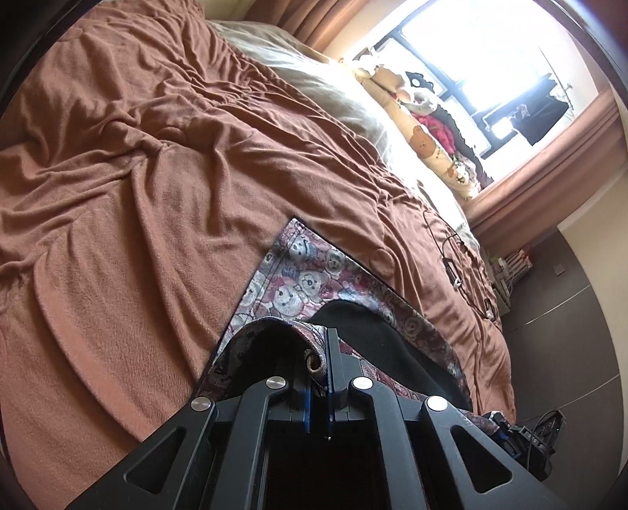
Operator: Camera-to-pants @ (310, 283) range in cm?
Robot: About 28.7 centimeters from the camera.
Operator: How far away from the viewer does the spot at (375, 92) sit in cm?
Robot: 100.1 centimeters.
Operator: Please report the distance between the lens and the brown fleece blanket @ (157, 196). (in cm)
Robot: The brown fleece blanket @ (157, 196) sits about 21.8 centimeters away.
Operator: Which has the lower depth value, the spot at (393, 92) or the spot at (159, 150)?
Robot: It's the spot at (159, 150).
